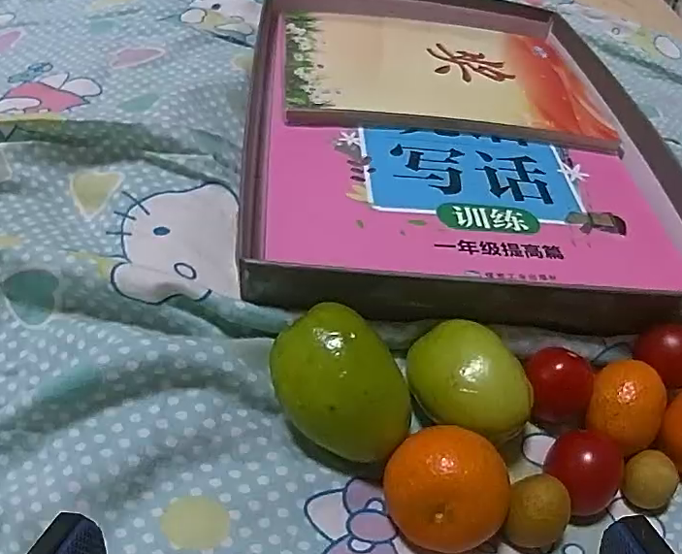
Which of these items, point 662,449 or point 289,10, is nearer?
point 662,449

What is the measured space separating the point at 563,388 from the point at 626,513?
0.06 m

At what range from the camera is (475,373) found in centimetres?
19.6

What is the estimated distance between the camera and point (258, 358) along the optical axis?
0.663 feet

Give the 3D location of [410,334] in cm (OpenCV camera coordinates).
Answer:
(2.6, 2.1, 22.0)

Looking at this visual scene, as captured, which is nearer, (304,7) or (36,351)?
(36,351)

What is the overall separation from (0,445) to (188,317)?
0.264 ft

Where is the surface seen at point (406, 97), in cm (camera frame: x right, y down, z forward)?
(3.7, -10.3, 32.9)

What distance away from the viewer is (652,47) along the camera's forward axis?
1.661 ft

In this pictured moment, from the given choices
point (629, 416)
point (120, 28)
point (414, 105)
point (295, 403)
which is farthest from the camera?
point (120, 28)

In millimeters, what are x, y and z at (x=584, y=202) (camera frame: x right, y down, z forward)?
(129, -42, 300)

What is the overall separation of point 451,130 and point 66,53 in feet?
0.79

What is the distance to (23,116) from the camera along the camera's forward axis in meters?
0.26

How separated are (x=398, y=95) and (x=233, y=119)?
0.09m

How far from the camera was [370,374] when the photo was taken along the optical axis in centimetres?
18.4

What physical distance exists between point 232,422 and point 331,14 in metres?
0.32

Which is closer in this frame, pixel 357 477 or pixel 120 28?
pixel 357 477

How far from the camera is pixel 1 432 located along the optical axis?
0.542 ft

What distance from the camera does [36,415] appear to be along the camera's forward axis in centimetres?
16.9

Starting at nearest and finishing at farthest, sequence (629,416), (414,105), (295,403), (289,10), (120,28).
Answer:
(295,403)
(629,416)
(414,105)
(120,28)
(289,10)

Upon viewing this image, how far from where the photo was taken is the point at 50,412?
0.560ft

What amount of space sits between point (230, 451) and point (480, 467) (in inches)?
3.12

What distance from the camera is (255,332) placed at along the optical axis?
0.702 feet
